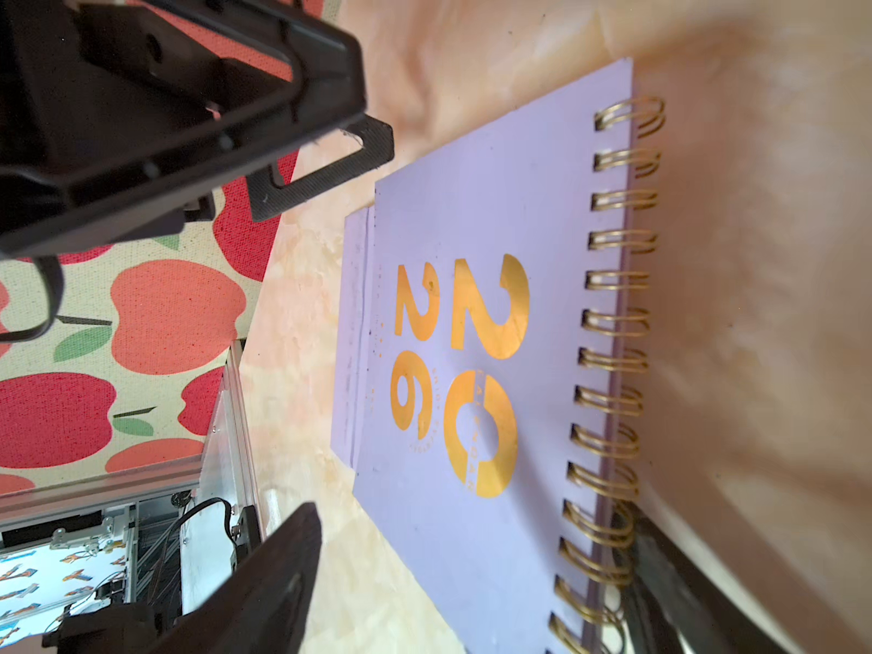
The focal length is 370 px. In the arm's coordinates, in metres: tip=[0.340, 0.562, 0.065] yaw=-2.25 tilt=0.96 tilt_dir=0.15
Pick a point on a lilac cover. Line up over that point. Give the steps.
Lilac cover: pixel (494, 196)
Going straight down, the gripper lands at: (494, 513)
Offset right in the picture ≈ 0.001 m
Offset up in the picture ≈ 0.087 m
Picture right, in the arm's axes = (cos(yaw), sin(yaw)) = (cos(-2.25), sin(-2.25)) = (-0.628, -0.778)
Picture up, in the arm's axes = (-sin(yaw), cos(yaw)) = (0.778, -0.628)
Move = offset right × picture right + offset up × picture up = 0.001 × (-0.628, -0.778) + 0.087 × (0.778, -0.628) = (0.067, -0.055) m
Goal = tip + move = (0.340, 0.562) + (0.067, -0.055) = (0.407, 0.507) m
Distance to move = √(0.067² + (-0.055)²) = 0.087 m
Already lined up (within 0.02 m)? 0.087 ≥ 0.02, so no
